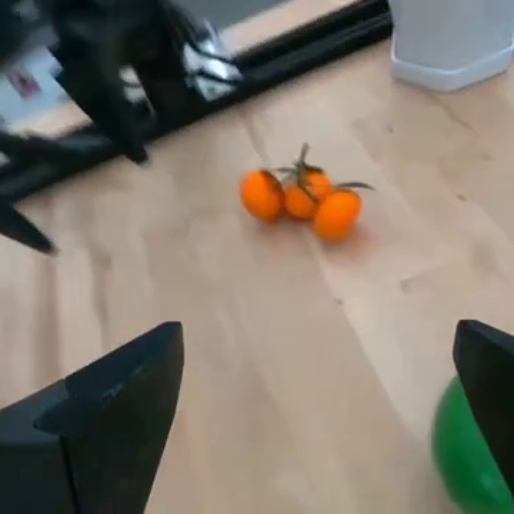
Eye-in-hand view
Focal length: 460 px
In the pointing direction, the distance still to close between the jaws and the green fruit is 7.7 cm.
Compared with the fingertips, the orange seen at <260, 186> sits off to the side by 2.2 cm to the left.
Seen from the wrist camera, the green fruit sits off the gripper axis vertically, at 12.4 cm down.
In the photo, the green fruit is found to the right of the gripper.
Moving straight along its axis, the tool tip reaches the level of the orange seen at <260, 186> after 30.0 cm.
